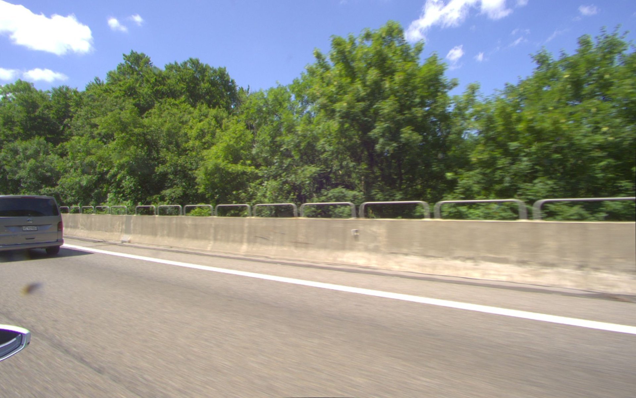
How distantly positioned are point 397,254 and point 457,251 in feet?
4.35

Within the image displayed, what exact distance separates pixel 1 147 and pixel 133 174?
1373 inches

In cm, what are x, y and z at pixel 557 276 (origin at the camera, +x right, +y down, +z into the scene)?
(438, 125, 596)

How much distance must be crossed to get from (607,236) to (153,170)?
90.6ft

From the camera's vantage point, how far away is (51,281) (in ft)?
22.3

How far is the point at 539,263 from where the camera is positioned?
20.3ft

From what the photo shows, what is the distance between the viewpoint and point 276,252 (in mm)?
9554

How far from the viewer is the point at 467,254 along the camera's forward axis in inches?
269

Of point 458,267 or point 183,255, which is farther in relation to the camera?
point 183,255

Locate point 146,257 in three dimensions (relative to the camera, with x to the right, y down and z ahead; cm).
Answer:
(-536, 156, 1015)

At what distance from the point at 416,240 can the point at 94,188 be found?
36013 mm

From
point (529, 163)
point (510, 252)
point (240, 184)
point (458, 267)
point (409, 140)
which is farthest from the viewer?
point (240, 184)

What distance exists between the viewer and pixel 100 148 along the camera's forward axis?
30.1 metres

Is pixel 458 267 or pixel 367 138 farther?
pixel 367 138

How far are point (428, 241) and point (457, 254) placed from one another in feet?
2.20

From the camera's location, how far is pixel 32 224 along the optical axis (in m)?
9.86

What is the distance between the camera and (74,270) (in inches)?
313

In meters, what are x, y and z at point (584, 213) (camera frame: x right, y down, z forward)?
(7.62, 0.24, 9.32)

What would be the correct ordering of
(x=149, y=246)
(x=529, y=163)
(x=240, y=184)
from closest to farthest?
1. (x=529, y=163)
2. (x=149, y=246)
3. (x=240, y=184)

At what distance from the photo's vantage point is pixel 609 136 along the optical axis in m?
10.1

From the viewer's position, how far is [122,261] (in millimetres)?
9430

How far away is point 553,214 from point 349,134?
831 cm

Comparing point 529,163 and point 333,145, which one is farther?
point 333,145
